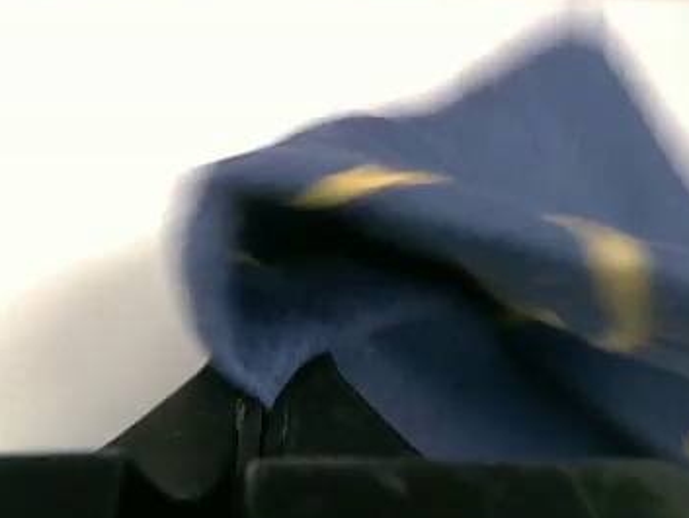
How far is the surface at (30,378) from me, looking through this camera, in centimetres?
The depth is 30.1 centimetres.
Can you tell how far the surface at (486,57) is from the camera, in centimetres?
About 44.9 centimetres.
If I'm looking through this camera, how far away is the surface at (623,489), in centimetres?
The surface at (623,489) sits about 3.4 centimetres away.
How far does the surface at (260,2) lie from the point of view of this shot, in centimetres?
That's 40.4 centimetres.
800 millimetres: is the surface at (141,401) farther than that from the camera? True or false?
False
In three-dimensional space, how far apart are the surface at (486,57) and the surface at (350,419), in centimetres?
That's roughly 39.2 centimetres.
